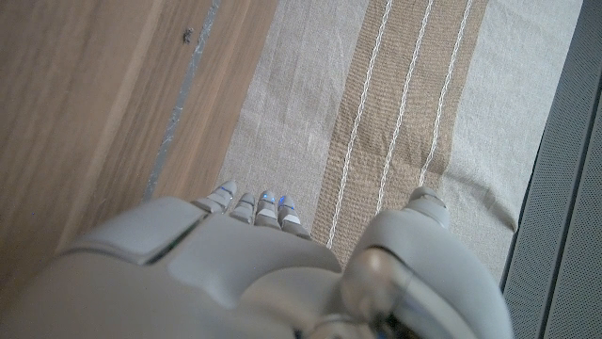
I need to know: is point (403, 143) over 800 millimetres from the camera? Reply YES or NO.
NO.

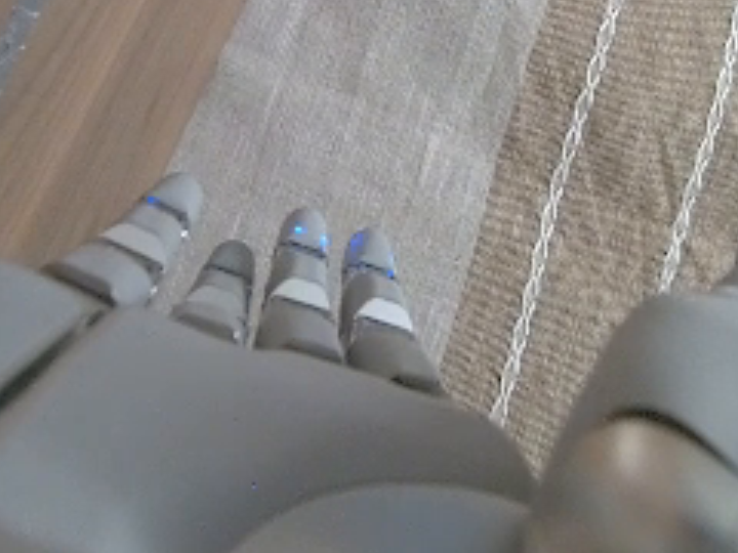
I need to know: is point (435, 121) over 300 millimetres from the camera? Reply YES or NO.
YES.

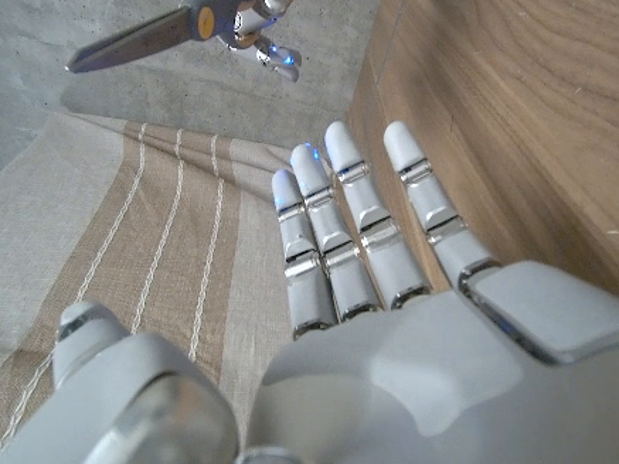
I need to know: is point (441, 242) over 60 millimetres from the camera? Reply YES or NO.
YES.

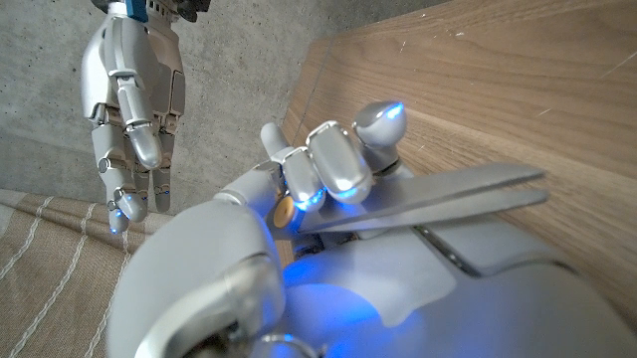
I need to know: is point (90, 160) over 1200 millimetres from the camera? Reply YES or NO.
NO.

